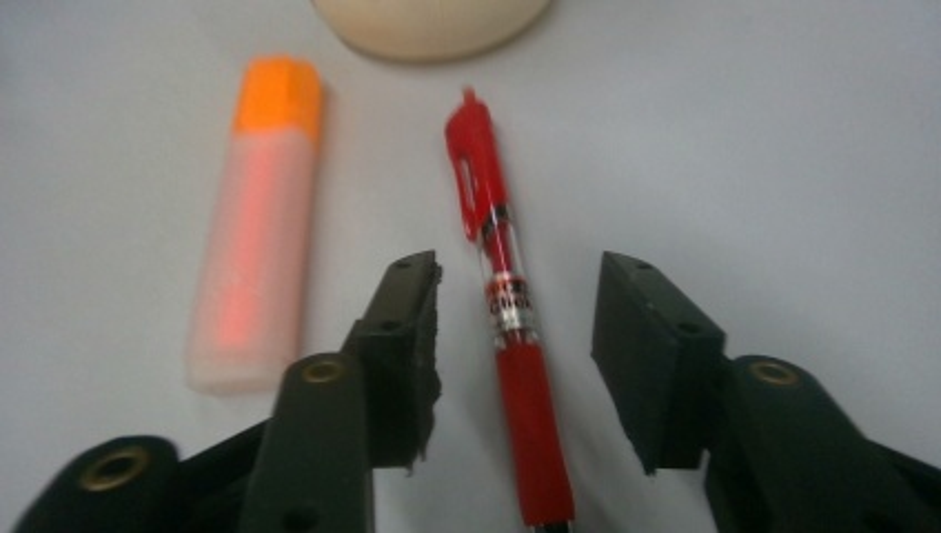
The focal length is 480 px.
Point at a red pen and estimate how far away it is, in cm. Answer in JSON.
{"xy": [544, 491], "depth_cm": 10.2}
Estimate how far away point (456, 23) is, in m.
0.163
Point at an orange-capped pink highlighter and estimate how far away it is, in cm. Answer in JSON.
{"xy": [243, 349], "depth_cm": 11.8}
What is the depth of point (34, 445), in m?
0.123
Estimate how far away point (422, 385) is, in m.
0.079
